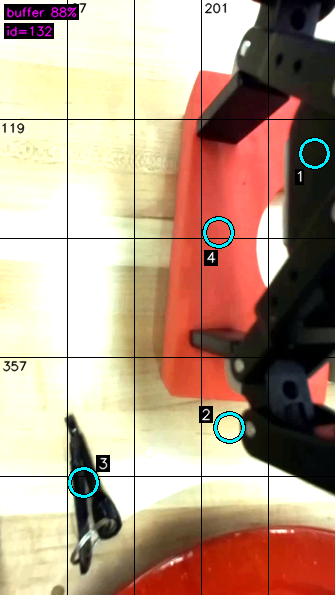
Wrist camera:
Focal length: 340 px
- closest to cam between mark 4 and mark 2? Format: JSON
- {"result": "mark 4"}
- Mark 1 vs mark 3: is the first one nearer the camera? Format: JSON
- {"result": true}
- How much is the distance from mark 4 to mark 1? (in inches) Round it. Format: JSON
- {"result_in": 3}
